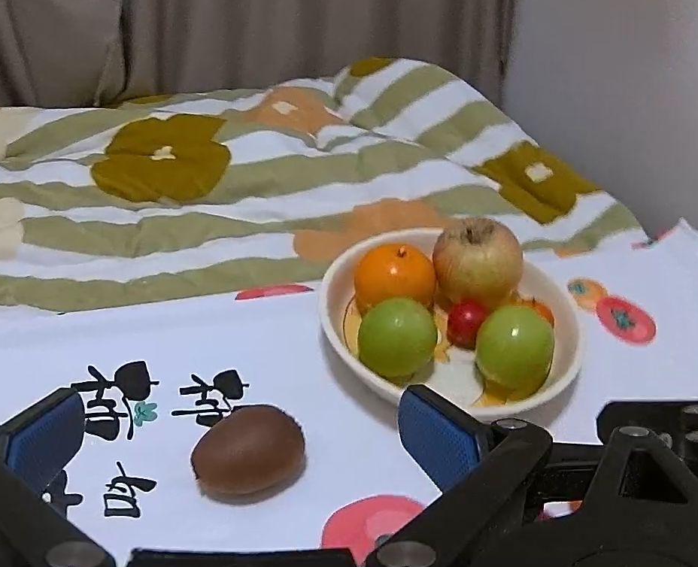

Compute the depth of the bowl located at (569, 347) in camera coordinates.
roughly 0.386m
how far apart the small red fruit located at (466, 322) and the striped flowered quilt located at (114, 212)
roughly 0.660m
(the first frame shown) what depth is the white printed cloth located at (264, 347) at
roughly 0.400m
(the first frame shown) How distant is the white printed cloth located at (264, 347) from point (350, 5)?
roughly 1.192m
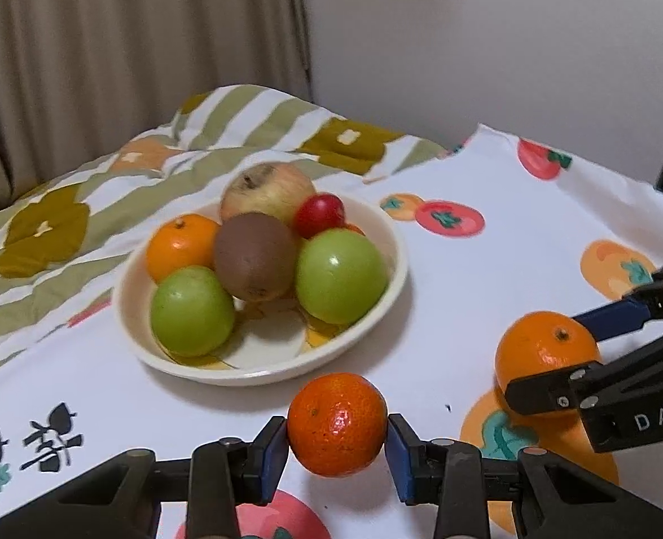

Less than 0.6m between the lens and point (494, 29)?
no
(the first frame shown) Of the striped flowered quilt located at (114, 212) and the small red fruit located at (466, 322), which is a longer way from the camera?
the striped flowered quilt
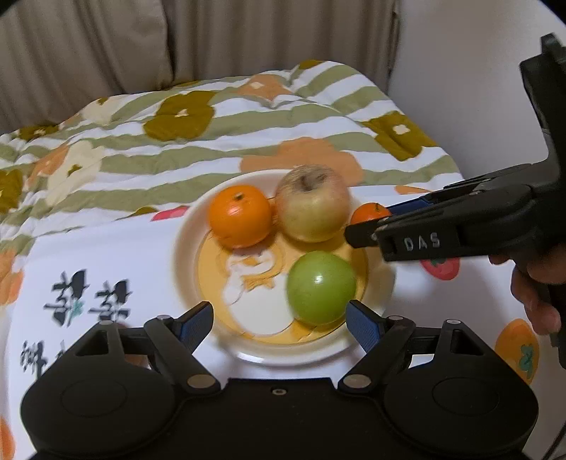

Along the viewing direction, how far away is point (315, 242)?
roughly 0.256m
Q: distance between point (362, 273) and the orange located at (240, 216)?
roughly 0.122m
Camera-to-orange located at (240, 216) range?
roughly 0.224m
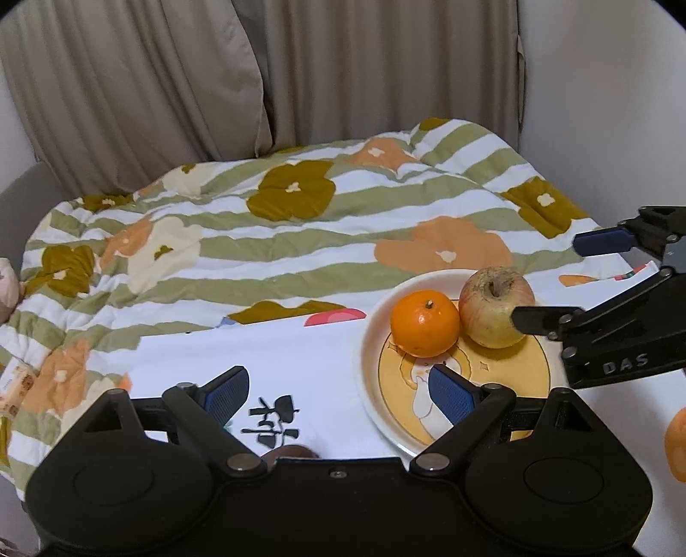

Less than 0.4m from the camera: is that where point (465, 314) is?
yes
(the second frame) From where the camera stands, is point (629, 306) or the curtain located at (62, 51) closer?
point (629, 306)
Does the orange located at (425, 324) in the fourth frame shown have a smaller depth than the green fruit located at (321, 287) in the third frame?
no
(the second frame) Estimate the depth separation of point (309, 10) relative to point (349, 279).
roughly 0.973m
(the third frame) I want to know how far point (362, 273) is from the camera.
roughly 0.235m
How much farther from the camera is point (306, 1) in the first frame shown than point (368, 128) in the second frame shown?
0.384m
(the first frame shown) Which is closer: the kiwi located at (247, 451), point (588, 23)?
the kiwi located at (247, 451)
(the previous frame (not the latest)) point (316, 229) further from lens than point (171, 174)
no
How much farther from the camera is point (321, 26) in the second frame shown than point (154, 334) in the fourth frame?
0.604m
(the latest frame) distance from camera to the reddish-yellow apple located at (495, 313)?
roughly 0.234m
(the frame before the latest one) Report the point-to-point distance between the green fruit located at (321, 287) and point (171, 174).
roughly 0.565m
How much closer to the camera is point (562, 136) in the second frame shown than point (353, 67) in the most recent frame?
0.172m
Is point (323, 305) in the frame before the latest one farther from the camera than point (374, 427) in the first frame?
no
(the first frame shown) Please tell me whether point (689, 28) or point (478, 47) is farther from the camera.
point (478, 47)
